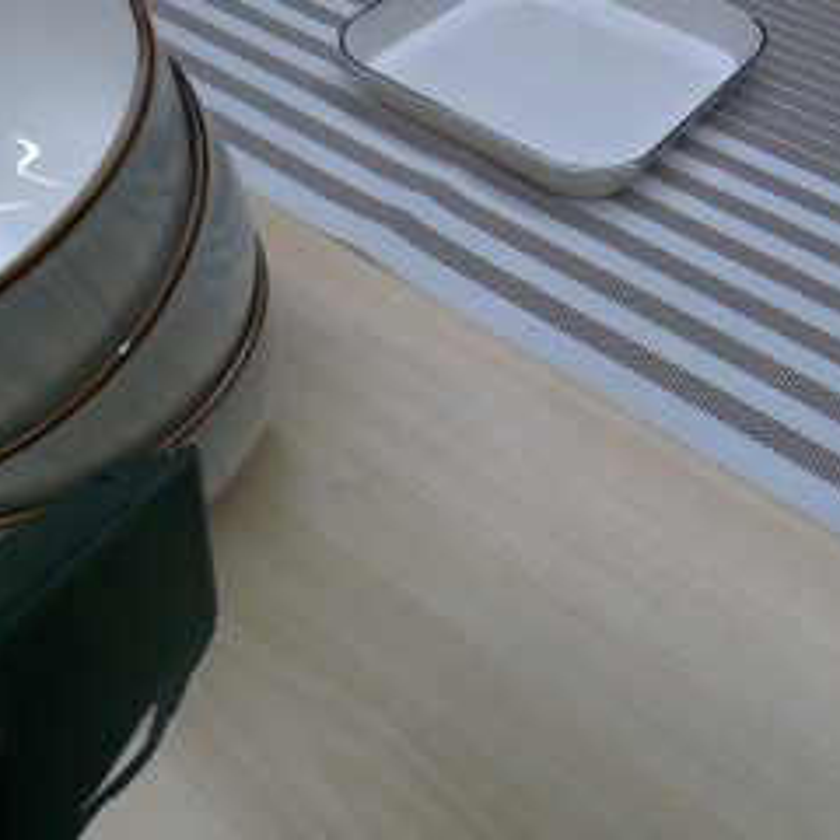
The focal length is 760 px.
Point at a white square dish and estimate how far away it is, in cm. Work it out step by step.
Location: (561, 82)
Endpoints: (379, 98), (715, 98)
Span in pixels = 715 - 379 = 336 px
Actual span: about 14.8 cm
Distance from the camera = focal length * actual span / span in pixels = 760 * 14.8 / 336 = 33.5 cm
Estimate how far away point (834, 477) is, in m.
0.23
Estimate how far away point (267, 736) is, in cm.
18.3
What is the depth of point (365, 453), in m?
0.23
